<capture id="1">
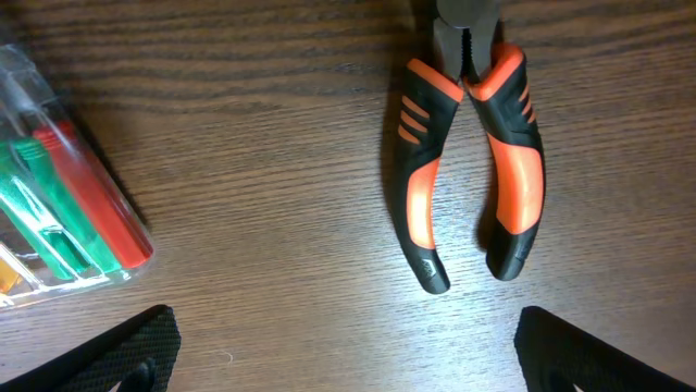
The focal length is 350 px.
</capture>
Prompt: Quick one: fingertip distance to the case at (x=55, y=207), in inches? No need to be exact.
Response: approximately 4 inches

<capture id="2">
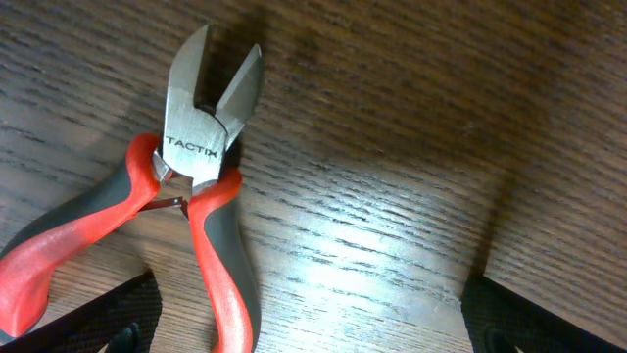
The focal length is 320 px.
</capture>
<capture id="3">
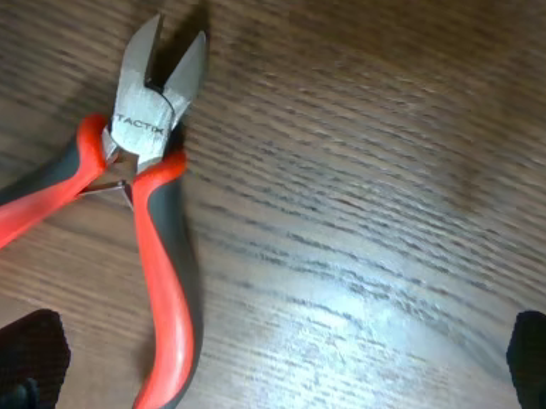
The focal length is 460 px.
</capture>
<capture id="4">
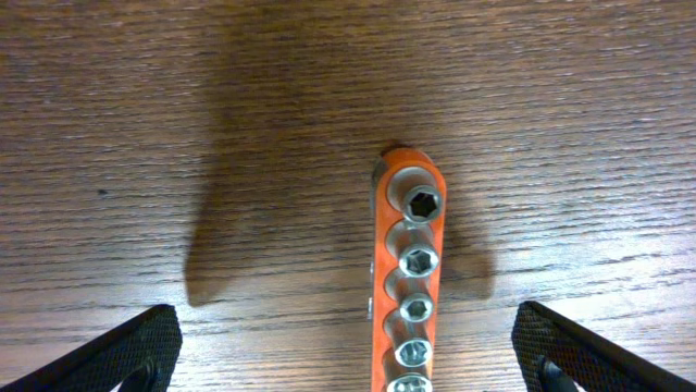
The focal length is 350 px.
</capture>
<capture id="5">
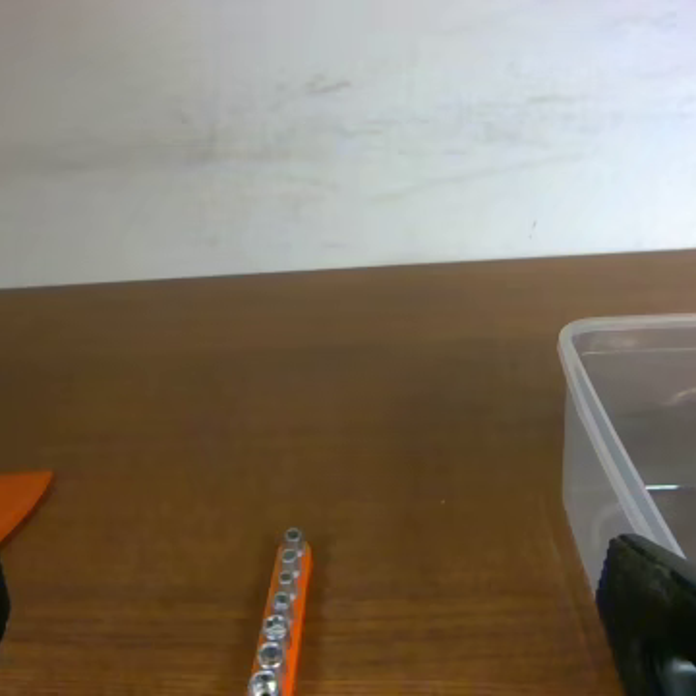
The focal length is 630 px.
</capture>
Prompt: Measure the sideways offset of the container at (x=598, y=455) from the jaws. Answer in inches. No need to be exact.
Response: right 4 inches

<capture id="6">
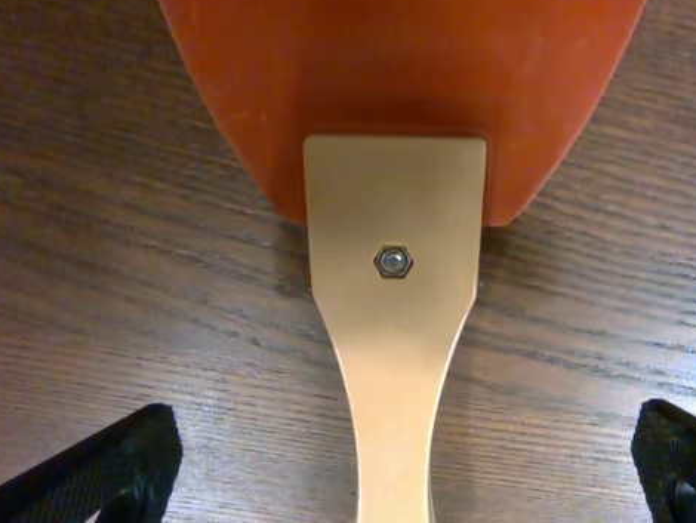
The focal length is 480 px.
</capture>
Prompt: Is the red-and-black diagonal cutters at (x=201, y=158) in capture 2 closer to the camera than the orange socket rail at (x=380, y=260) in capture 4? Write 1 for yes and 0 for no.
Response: 1

